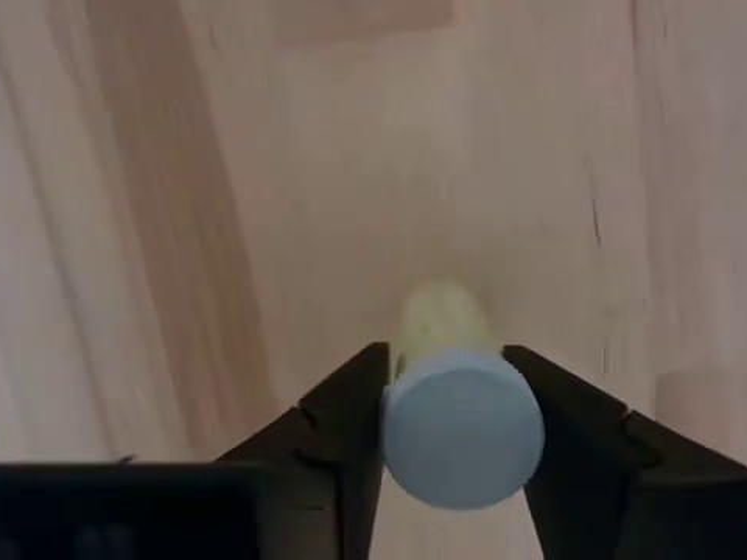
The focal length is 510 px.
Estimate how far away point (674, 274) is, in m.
0.139
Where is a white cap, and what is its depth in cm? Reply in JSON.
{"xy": [462, 425], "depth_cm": 7.7}
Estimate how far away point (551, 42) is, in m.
0.127
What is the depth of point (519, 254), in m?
0.136
